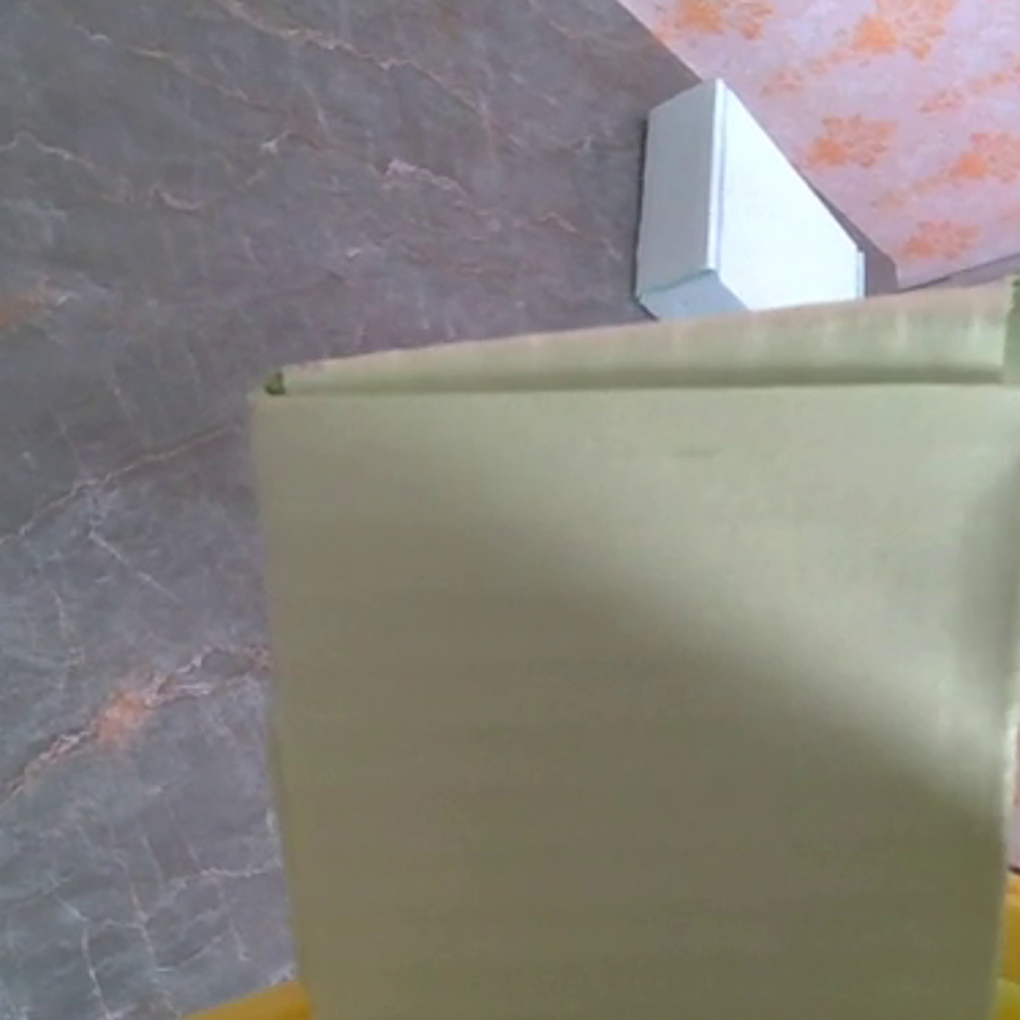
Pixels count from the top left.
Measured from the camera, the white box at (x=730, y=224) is 47.2 cm away.
